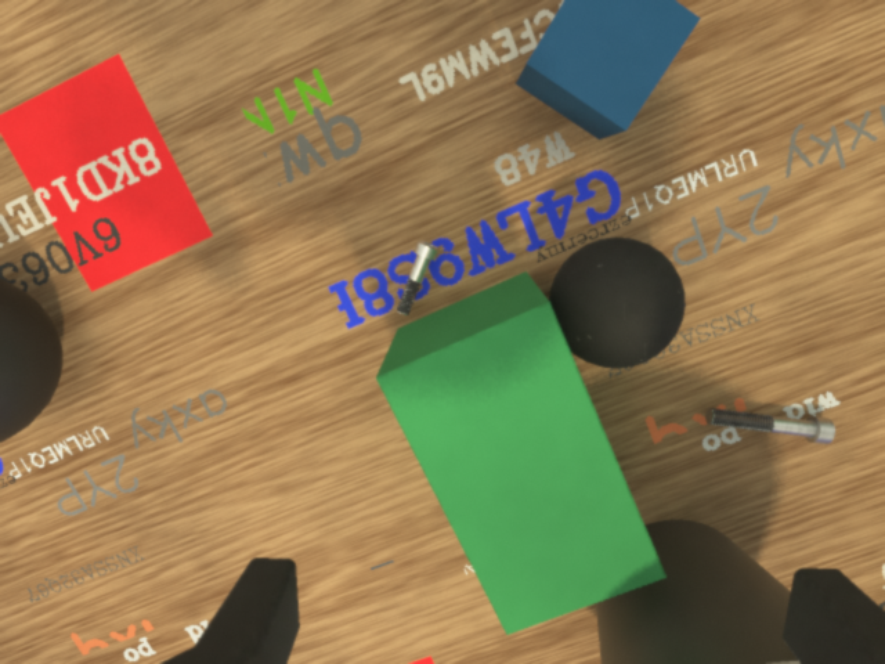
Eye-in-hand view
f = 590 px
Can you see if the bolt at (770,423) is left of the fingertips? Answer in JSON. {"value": false}
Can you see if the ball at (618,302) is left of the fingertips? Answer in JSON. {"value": false}
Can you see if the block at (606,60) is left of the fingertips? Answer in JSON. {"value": false}
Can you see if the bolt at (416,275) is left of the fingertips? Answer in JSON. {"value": true}
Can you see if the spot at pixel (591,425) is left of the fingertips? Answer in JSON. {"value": false}
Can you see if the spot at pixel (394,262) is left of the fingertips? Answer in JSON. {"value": true}
